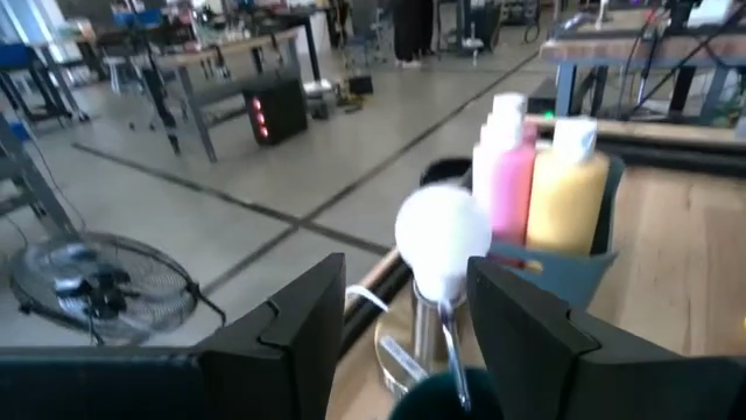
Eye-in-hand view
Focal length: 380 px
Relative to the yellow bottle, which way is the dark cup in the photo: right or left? left
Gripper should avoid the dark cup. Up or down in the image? up
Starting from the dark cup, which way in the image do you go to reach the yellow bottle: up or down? up
